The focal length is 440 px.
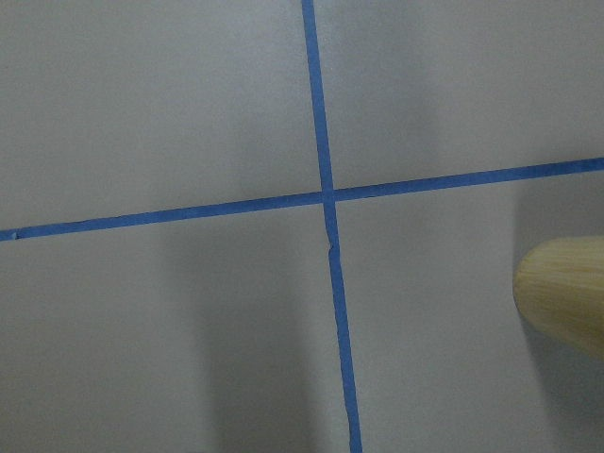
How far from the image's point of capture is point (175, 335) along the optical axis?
383 mm

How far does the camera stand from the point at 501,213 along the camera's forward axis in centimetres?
35.8

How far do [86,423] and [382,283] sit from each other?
0.958 ft

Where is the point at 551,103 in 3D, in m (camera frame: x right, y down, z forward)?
(0.203, -0.100, 0.356)

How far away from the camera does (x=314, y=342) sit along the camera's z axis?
1.219 ft

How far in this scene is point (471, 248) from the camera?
36.0 centimetres

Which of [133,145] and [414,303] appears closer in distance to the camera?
[414,303]

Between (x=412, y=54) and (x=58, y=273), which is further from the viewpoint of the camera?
(x=58, y=273)

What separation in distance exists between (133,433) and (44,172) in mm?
248

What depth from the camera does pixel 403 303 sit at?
0.365 metres

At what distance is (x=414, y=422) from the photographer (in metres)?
0.362

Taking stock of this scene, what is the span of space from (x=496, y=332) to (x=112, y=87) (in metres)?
0.393

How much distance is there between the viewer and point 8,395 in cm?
39.7

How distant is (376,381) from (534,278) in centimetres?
15.0

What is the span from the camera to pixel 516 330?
356 millimetres

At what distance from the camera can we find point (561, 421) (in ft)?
1.152

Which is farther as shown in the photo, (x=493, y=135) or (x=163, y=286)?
(x=163, y=286)

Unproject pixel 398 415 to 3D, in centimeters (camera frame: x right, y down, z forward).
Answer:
(8.0, 15.9, 36.4)

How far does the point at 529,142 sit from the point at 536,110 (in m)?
0.026

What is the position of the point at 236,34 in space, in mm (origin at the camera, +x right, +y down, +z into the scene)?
(-58, -167, 382)

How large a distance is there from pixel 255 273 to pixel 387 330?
0.122 meters
